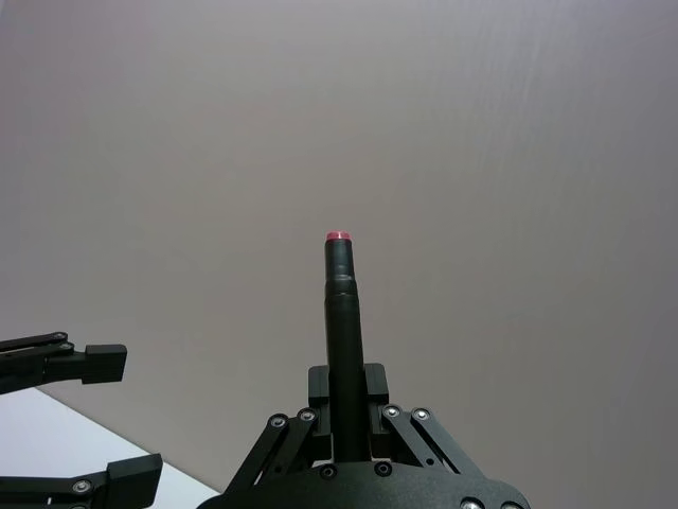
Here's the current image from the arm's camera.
Please report how much more distance separates the camera from point (277, 280) than from point (512, 237).
about 74 millimetres
Give the 3D distance separating point (536, 133) and point (541, 421).
about 215 millimetres
How far from the camera would you say point (172, 173) is?
about 451 millimetres
